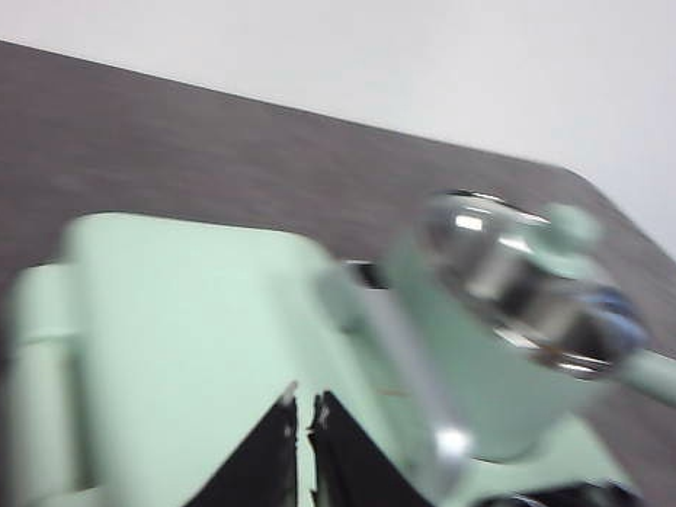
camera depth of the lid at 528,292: 39.8cm
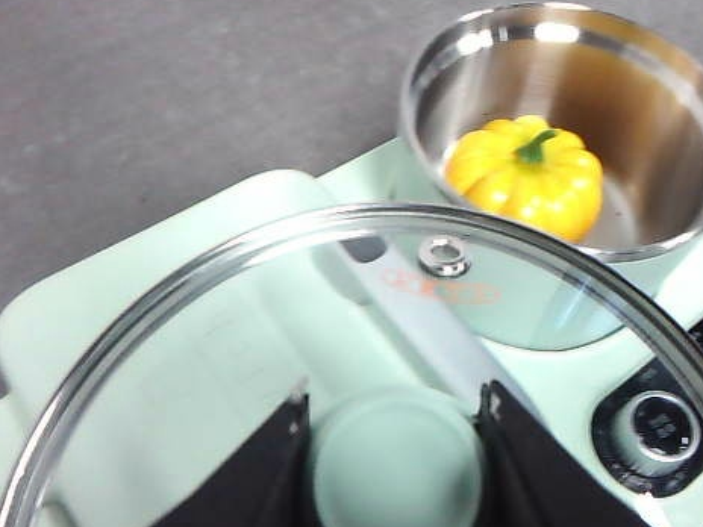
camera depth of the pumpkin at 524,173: 33.2cm
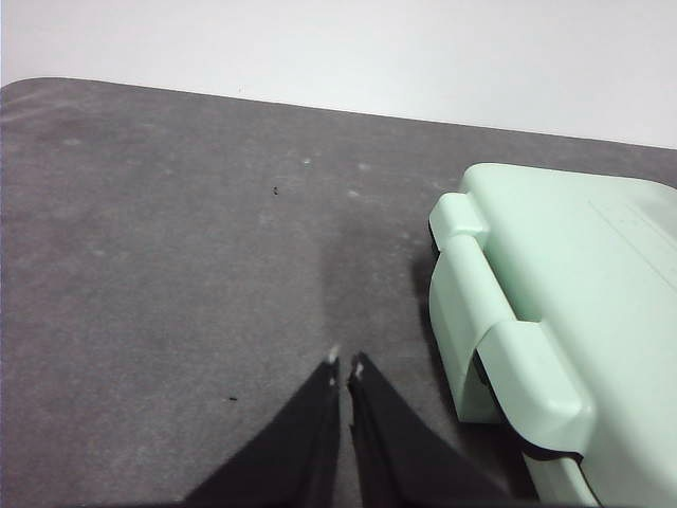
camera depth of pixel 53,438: 22.1cm
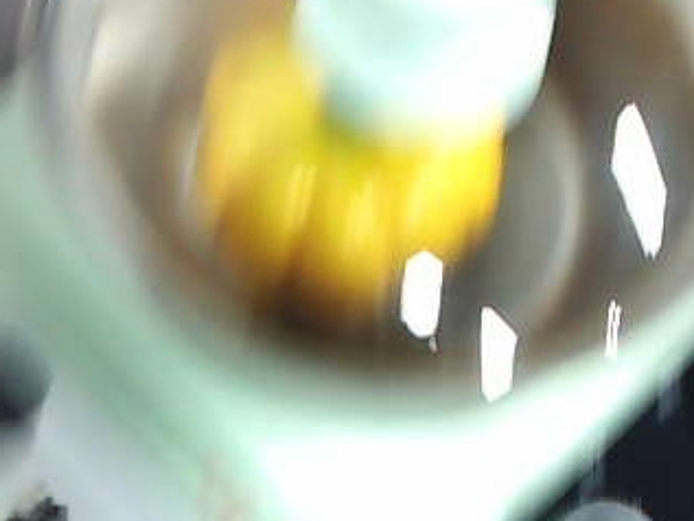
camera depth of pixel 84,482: 19.9cm
